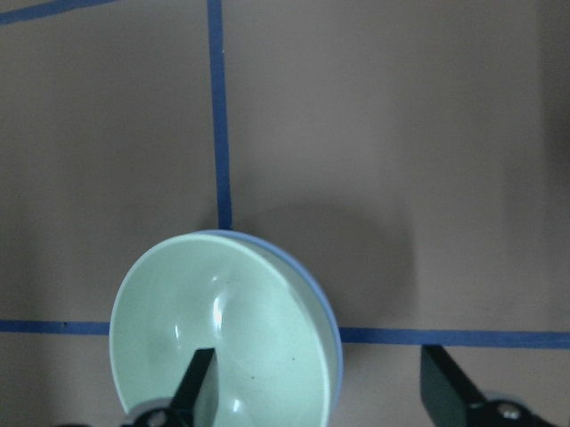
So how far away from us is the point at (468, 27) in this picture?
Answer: 23.3 cm.
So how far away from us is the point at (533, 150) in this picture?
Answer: 22.9 cm.
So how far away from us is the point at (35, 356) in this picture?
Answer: 32.9 cm.
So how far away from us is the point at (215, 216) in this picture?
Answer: 28.2 cm.
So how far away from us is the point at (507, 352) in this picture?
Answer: 24.0 cm.
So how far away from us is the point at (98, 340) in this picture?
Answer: 31.4 cm.
